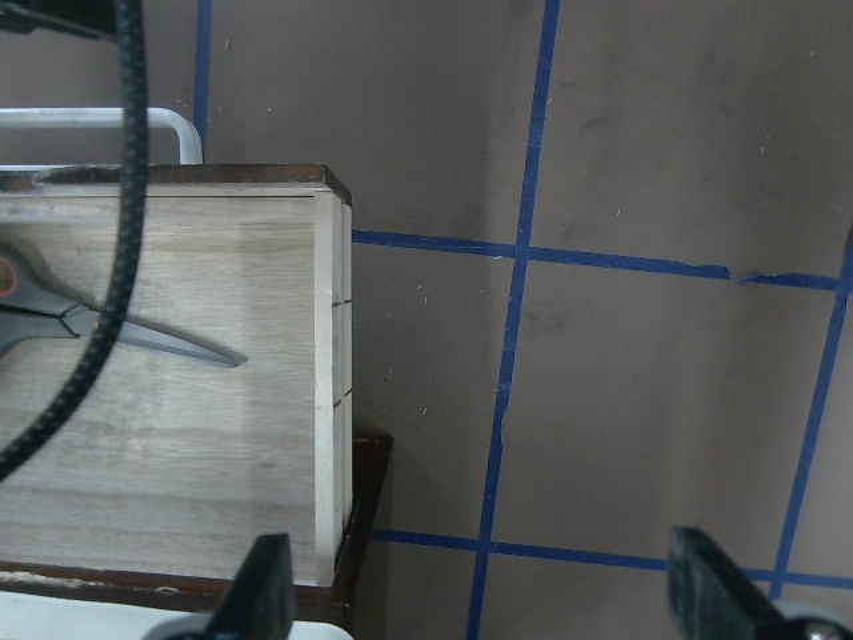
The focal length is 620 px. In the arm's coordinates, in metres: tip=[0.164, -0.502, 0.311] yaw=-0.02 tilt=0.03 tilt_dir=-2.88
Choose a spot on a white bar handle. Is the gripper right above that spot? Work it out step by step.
White bar handle: pixel (87, 116)
Where the gripper would land: (462, 350)
Gap right in the picture ≈ -0.192 m
Gap up in the picture ≈ 0.150 m
Picture right, in the arm's axes = (cos(yaw), sin(yaw)) = (cos(-0.02), sin(-0.02)) = (1.000, -0.020)
Picture up, in the arm's axes = (-sin(yaw), cos(yaw)) = (0.020, 1.000)
Move = gap right × picture right + gap up × picture up = -0.192 × (1.000, -0.020) + 0.150 × (0.020, 1.000) = (-0.189, 0.154) m
Target = tip + move = (0.164, -0.502) + (-0.189, 0.154) = (-0.025, -0.348) m
Length of the move = √((-0.189)² + 0.154²) = 0.244 m
Lined up (within 0.02 m)? 0.244 ≥ 0.02, so no
